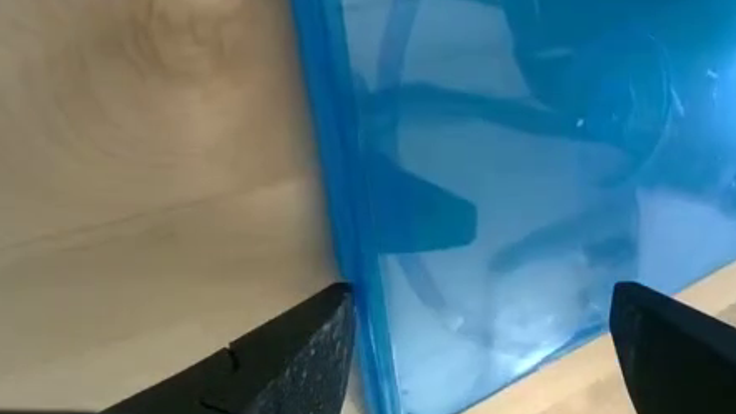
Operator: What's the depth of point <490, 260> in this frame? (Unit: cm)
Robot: approx. 13.5 centimeters
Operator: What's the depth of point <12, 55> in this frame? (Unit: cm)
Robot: approx. 8.3 centimeters
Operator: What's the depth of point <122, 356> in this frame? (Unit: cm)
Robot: approx. 10.4 centimeters
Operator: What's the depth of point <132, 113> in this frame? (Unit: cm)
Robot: approx. 9.2 centimeters
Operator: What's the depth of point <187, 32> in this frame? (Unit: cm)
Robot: approx. 9.2 centimeters
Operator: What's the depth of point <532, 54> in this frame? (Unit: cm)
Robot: approx. 12.1 centimeters
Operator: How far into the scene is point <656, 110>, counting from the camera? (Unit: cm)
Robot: approx. 14.6 centimeters
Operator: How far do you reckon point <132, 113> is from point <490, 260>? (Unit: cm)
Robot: approx. 8.6 centimeters
